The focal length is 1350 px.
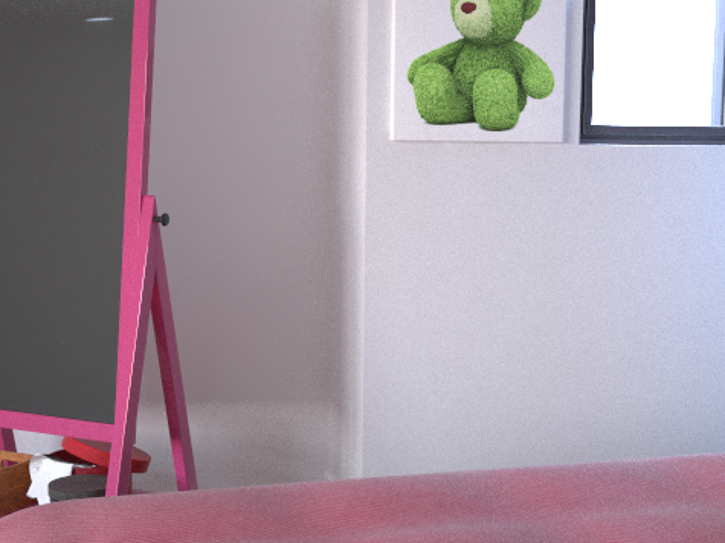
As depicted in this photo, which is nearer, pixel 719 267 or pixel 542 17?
pixel 542 17

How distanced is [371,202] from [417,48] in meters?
0.39

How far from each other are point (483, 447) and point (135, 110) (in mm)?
1240

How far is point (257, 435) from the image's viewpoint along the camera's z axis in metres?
3.69

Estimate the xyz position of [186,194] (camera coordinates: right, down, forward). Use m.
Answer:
(-0.45, -0.20, 3.56)

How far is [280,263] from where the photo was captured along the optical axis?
3639mm

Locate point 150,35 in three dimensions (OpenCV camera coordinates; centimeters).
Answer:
(-45, -51, 294)

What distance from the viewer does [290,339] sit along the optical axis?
12.1ft

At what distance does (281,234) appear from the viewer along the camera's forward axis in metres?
3.63

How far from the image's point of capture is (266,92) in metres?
3.57

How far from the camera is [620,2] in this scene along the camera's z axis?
347cm

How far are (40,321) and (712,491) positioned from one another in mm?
1572

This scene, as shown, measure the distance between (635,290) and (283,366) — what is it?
3.18ft

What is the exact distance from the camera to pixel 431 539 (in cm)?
195

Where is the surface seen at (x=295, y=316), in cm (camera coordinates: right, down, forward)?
(-18, 12, 367)

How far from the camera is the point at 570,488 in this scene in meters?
2.24

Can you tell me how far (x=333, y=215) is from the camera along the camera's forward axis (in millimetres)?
3623

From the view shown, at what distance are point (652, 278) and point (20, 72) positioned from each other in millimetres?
1655

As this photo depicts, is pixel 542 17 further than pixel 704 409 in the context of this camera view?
No

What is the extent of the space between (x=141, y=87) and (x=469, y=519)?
1.32 m
